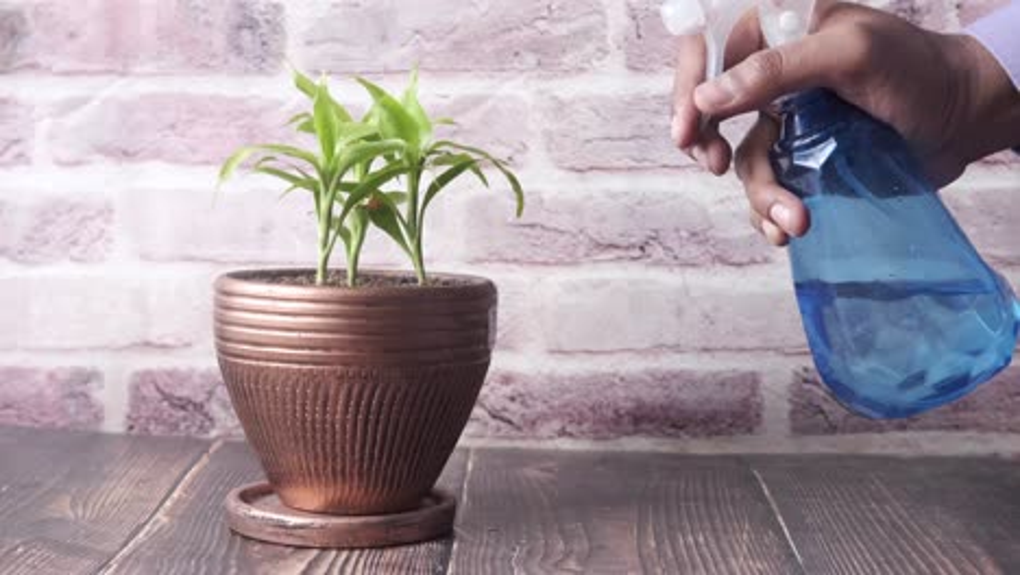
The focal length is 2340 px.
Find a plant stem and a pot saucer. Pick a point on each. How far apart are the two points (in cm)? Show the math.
Plant stem: pixel (415, 225), depth ≈ 104.8 cm
Pot saucer: pixel (334, 528), depth ≈ 101.6 cm
Difference in the image plane ≈ 13.7 cm
Depth difference = 104.8 - 101.6 = 3.2 cm
Total distance = sqrt(difference in the image plane^2 + depth difference^2) = sqrt(13.7^2 + 3.2^2) = 14.1 cm
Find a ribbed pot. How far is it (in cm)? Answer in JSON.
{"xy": [354, 382], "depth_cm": 100.7}
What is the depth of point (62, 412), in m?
1.289
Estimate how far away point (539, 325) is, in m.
1.260
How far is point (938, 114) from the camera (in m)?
1.004
